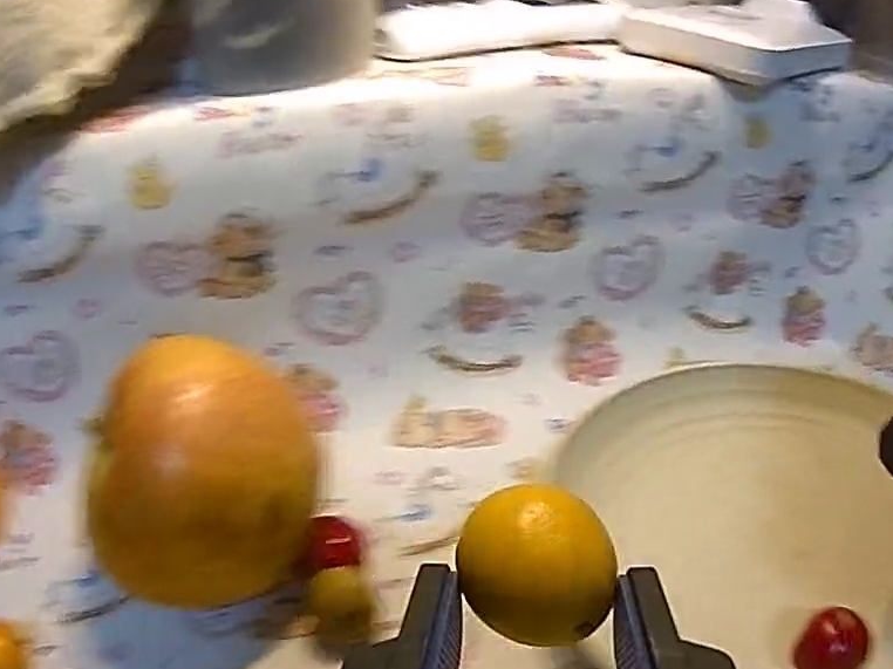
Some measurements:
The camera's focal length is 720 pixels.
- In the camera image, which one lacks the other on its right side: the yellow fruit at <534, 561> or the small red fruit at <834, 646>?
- The small red fruit.
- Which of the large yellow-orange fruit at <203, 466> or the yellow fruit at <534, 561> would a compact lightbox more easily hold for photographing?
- The yellow fruit.
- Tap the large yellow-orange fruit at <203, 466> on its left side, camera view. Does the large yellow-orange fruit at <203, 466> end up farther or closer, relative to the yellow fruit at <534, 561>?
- Closer.
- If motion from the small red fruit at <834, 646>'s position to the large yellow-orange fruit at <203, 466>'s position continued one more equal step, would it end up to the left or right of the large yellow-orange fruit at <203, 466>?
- Left.
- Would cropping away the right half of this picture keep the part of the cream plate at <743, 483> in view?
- No.
